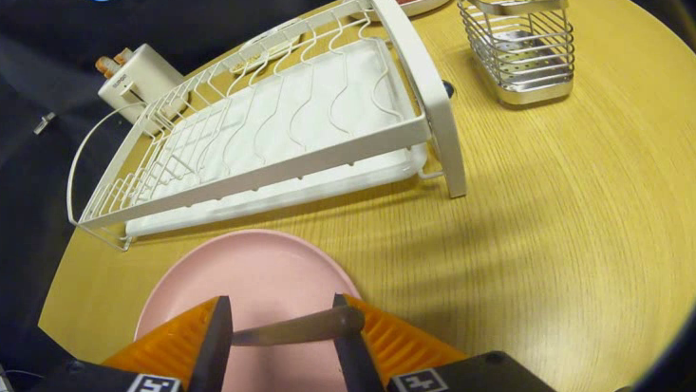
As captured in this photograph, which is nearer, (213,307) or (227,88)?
(213,307)

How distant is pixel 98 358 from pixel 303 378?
0.923 ft

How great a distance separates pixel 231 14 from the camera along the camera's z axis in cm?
59.2

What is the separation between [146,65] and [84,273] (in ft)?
1.443

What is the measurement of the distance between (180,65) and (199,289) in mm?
753

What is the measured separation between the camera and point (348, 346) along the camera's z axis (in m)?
0.104

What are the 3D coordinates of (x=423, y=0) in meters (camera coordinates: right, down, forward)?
(0.119, -0.290, 0.329)

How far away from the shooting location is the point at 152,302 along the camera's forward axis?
0.221 meters

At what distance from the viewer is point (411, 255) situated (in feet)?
0.630

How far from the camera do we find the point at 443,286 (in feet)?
0.563

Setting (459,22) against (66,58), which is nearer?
(459,22)

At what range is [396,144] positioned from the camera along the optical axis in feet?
0.518

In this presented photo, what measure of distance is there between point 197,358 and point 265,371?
116 mm

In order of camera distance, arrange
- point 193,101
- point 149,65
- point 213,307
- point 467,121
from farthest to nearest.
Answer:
1. point 193,101
2. point 149,65
3. point 467,121
4. point 213,307

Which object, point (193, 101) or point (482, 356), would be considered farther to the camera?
point (193, 101)

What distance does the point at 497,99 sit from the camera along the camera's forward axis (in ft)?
0.754

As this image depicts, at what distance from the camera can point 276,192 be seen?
0.860 feet

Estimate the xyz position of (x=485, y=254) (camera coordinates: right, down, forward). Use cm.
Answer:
(8.4, 4.0, 17.1)

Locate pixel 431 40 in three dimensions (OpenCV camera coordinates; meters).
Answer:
(0.109, -0.205, 0.318)

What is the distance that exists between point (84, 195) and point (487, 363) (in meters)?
1.187

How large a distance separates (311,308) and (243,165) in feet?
0.622

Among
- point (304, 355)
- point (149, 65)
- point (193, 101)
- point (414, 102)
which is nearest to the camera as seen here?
point (304, 355)

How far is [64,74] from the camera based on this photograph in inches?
23.66
